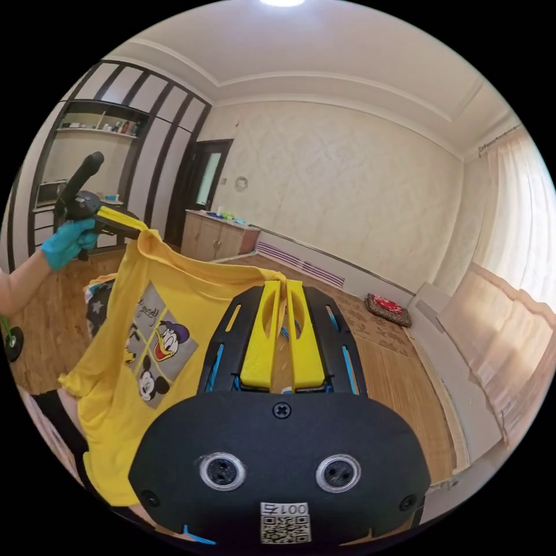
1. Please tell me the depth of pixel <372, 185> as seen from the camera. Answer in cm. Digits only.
167.2
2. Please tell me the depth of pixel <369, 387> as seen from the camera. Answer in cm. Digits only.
65.5
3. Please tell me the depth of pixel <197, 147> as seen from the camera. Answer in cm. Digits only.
238.0
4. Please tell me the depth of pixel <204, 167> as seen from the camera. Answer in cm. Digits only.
243.2
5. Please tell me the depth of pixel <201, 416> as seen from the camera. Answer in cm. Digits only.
4.0
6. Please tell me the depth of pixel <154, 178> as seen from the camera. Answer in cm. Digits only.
205.3
